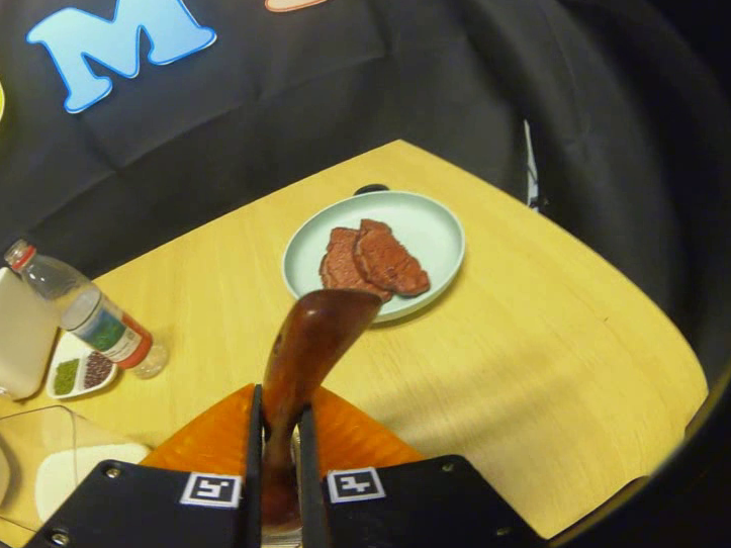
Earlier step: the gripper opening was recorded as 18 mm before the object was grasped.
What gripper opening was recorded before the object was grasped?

The recorded gripper opening was 18 mm.

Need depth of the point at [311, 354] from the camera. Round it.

9 centimeters.

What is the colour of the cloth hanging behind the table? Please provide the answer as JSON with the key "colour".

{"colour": "black"}

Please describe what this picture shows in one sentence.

A gripper holds a brown, glossy object above a light wooden table bearing a plate with two slices of what appears to be meat, a bottle and a small divided dish, with a dark cloth behind.

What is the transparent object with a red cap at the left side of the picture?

A plastic bottle

